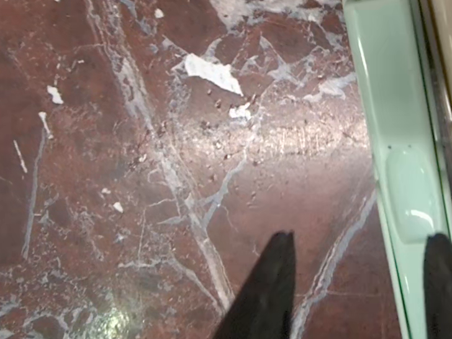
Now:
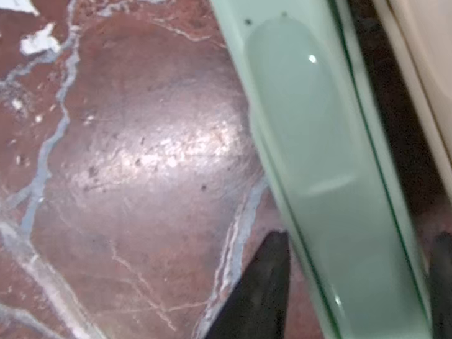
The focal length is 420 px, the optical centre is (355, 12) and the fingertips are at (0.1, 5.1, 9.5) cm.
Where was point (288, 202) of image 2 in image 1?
[389, 254]
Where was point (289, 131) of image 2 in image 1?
[398, 216]
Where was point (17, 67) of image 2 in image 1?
[223, 124]
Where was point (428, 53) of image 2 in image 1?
out of view
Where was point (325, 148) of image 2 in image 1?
[420, 224]
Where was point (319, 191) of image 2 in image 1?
[408, 253]
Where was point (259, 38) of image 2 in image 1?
[393, 156]
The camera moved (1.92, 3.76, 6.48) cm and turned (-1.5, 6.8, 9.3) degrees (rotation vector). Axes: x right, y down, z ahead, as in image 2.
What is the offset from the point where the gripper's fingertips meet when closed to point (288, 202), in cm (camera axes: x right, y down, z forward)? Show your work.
Same point in image 1: (389, 254)
Lens distortion: small
Corrected for the turn = (389, 254) rotated by (1.5, -6.8, -9.3) degrees = (376, 233)
Shift in x = 376 - 288 = 88 px
Pixels from centre = 376 - 355 = 21 px
Depth = (focal length * move right - pixels from centre * move ahead) / shift = (420 * 1.92 - 21 * 6.48) / 88 = (806.4 - 136.08) / 88 = 670.32 / 88 = 7.6 cm
Right of the camera ≈ -1.2 cm
Down from the camera ≈ 3.2 cm
Offset = (right, down, depth) - fingertips = (-1.2, 3.2, 7.6) - (0.1, 5.1, 9.5) = (-1.3, -1.9, -1.9) cm
Between the fingers? no
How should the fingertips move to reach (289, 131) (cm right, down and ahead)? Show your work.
Same point in image 1: (398, 216)
Lens distortion: small
Corrected for the turn = (398, 216) rotated by (1.5, -6.8, -9.3) degrees = (379, 195)
Shift in x = 379 - 289 = 90 px
Pixels from centre = 379 - 355 = 24 px
Depth = (focal length * move right - pixels from centre * move ahead) / shift = (420 * 1.92 - 24 * 6.48) / 90 = (806.4 - 155.52) / 90 = 650.88 / 90 = 7.2 cm
Right of the camera = (x - centre x) * depth / focal length = (289 - 355) * 7.2 / 420 = -1.1 cm
Down from the camera = (y - centre y) * depth / focal length = (131 - 12) * 7.2 / 420 = 2.0 cm
Offset = (right, down, depth) - fingertips = (-1.1, 2.0, 7.2) - (0.1, 5.1, 9.5) = (-1.2, -3.1, -2.3) cm
Between the fingers? no
